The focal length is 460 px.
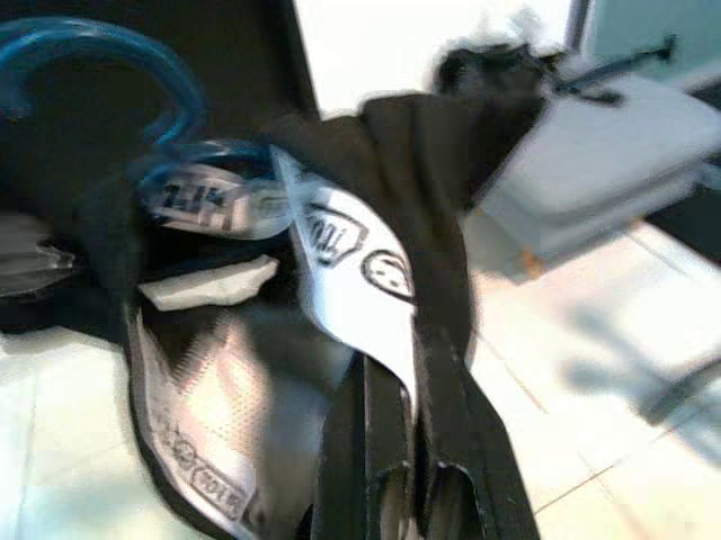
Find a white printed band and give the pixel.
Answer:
(339, 241)

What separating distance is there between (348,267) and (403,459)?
41 mm

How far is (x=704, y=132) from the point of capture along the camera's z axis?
940 mm

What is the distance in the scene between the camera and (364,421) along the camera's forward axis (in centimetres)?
7.1

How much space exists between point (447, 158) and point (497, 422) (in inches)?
4.12

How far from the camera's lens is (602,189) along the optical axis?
898 millimetres

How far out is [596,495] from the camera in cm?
83.7

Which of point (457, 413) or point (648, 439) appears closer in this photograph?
point (457, 413)

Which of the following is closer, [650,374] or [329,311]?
[329,311]

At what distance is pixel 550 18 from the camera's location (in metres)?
1.217

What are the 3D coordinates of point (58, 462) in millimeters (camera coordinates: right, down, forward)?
(-680, 456, 1011)

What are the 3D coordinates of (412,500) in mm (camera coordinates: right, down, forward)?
(8, 37, 69)

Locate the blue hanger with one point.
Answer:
[113,44]

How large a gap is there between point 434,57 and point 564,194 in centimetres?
51.1

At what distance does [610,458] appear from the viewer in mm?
871

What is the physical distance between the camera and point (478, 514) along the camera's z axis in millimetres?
63

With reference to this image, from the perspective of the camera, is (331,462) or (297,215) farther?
(297,215)

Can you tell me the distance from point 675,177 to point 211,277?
1197 millimetres

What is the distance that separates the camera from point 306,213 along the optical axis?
11.0 centimetres
